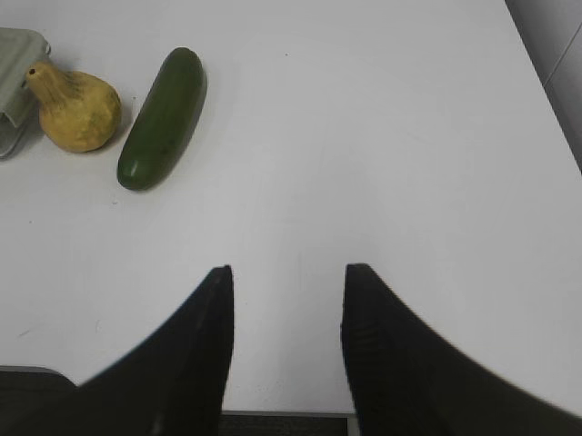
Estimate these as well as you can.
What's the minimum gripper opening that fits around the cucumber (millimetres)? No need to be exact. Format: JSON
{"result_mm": 55}
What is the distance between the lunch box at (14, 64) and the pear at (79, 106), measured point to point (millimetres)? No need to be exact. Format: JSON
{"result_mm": 85}
